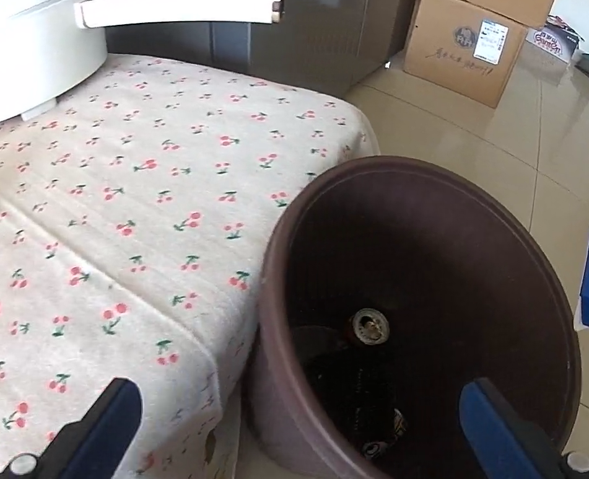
Camera distance of point column 100, row 32 in centimetres? No need to be exact.
Approximately 35cm
Measured from the camera, is point column 263, row 190 farther than point column 306, row 18?
No
Need depth of point column 230, row 152 from the camera. I need it in centimetres. No need to be exact.
Approximately 28cm
How far away from the viewer does point column 230, row 143 sit in centimetres? No need to be exact.
Approximately 29cm
I want to know how far point column 199, row 181 is from the camera. I need it in centimetres. No need to be exact.
Approximately 26cm
Say the depth of point column 451, row 199. I need it in centimetres. No need to be exact.
Approximately 31cm
